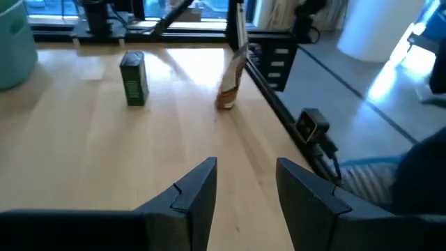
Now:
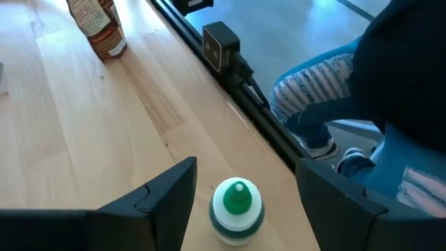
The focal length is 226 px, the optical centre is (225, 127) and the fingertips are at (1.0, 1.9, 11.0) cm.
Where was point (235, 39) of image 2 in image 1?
[327, 123]
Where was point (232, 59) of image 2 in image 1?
[320, 136]
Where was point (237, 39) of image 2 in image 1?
[328, 124]
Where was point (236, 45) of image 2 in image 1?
[326, 128]
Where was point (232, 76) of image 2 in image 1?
[315, 148]
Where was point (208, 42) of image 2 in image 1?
[303, 119]
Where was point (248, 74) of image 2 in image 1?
[332, 151]
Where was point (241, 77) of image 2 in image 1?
[323, 151]
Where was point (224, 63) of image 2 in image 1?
[311, 138]
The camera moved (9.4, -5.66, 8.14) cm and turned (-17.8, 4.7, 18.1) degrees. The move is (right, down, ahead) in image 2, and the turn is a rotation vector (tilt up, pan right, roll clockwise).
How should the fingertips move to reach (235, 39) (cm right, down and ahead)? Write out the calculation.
In image 1: (327, 123)
Lens distortion: small
With the camera's turn undone = (327, 123) rotated by (17.8, -4.7, -18.1) degrees = (295, 22)
Disparity in x = 295 − 235 = 60 px
Pixels from centre = 295 − 225 = 70 px
Depth = (focal length × move right − pixels from centre × move ahead) ÷ disparity = (226 × 9.4 − 70 × 8.14) ÷ 60 = (2124.4 − 569.8) ÷ 60 = 1554.6 ÷ 60 = 25.9 cm
Right of the camera = (x − centre x) × depth ÷ focal length = (235 − 225) × 25.9 ÷ 226 = 1.1 cm
Down from the camera = (y − centre y) × depth ÷ focal length = (39 − 127) × 25.9 ÷ 226 = -10.1 cm
Offset = (right, down, depth) − fingertips = (1.1, -10.1, 25.9) − (1.0, 1.9, 11.0) = (0.1, -12.0, 14.9) cm
If I closed now, would that point be between the fingertips? no
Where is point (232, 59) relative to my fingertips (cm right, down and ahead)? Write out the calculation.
In image 1: (320, 136)
Lens distortion: small
With the camera's turn undone = (320, 136) rotated by (17.8, -4.7, -18.1) degrees = (290, 38)
Disparity in x = 290 − 232 = 58 px
Pixels from centre = 290 − 225 = 65 px
Depth = (focal length × move right − pixels from centre × move ahead) ÷ disparity = (226 × 9.4 − 65 × 8.14) ÷ 58 = (2124.4 − 529.1) ÷ 58 = 1595.3 ÷ 58 = 27.5 cm
Right of the camera = (x − centre x) × depth ÷ focal length = (232 − 225) × 27.5 ÷ 226 = 0.9 cm
Down from the camera = (y − centre y) × depth ÷ focal length = (59 − 127) × 27.5 ÷ 226 = -8.3 cm
Offset = (right, down, depth) − fingertips = (0.9, -8.3, 27.5) − (1.0, 1.9, 11.0) = (-0.1, -10.2, 16.5) cm
If I closed now, would that point be between the fingertips? no
